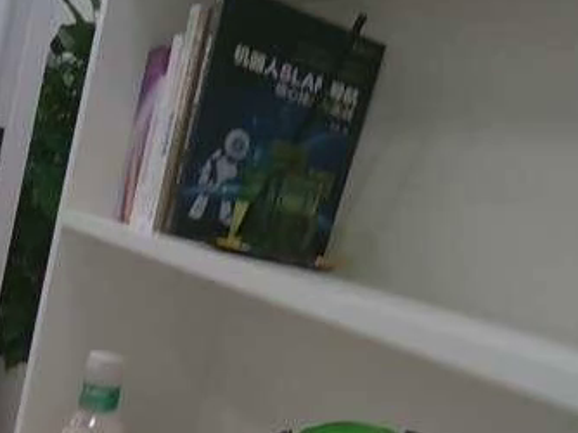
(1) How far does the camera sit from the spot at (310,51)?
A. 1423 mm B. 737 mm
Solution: B. 737 mm
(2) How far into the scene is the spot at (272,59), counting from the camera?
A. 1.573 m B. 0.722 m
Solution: B. 0.722 m
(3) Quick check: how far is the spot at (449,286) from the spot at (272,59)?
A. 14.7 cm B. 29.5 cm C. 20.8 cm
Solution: B. 29.5 cm
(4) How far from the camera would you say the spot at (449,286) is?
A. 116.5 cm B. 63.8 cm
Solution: B. 63.8 cm
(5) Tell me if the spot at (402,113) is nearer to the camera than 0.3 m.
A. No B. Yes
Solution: A. No
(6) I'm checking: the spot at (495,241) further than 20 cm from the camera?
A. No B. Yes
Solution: B. Yes
